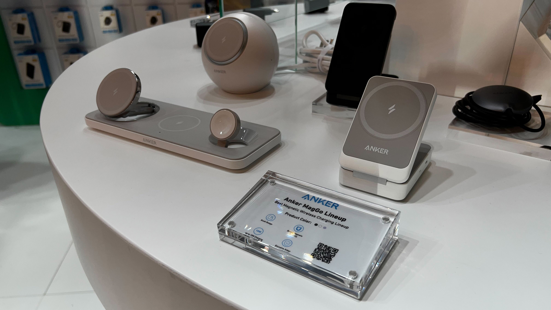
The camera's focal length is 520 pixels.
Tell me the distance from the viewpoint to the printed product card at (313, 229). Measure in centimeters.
39.9

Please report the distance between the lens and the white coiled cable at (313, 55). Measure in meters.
0.737

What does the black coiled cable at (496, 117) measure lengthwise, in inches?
3.8

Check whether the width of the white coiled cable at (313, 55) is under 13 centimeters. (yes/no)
Yes

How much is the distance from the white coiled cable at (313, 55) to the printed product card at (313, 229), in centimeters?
39.2

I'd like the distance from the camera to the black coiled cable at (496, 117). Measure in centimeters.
52.6

